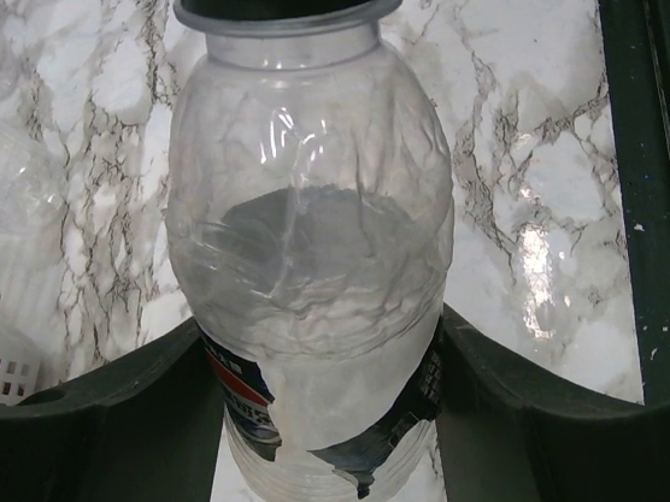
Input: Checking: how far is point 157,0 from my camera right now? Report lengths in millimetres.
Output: About 370 millimetres from the camera.
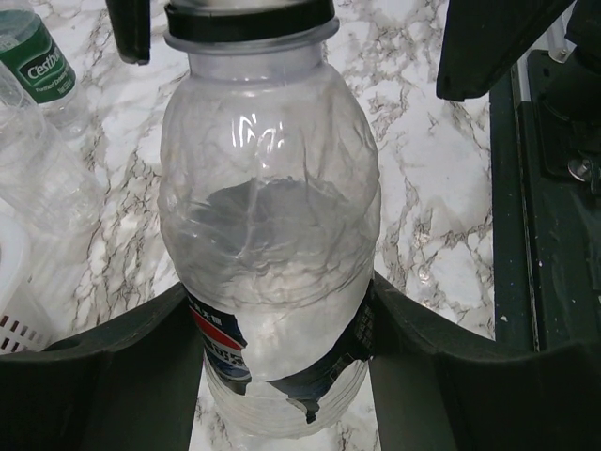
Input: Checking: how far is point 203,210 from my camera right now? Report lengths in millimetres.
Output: About 71 millimetres from the camera.
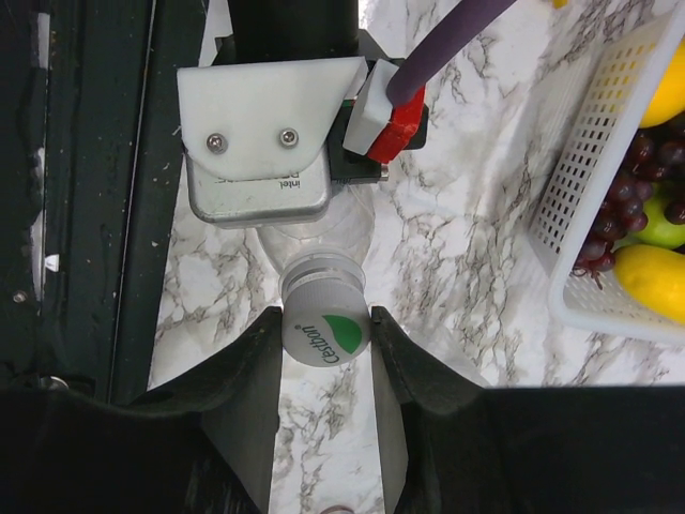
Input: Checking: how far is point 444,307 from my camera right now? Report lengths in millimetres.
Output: About 443 millimetres from the camera.
